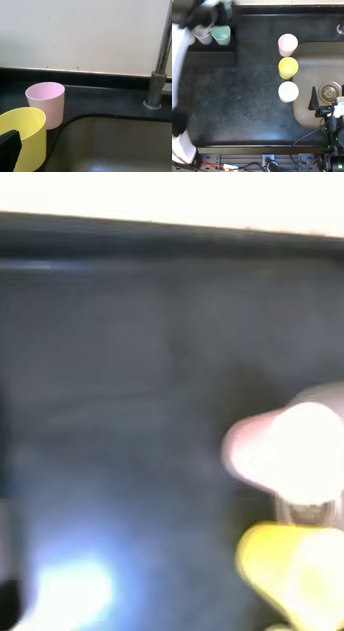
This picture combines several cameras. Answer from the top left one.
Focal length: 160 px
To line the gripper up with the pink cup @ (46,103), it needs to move 9.6 centimeters left.
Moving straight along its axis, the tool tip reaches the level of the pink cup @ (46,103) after 16.6 centimeters.
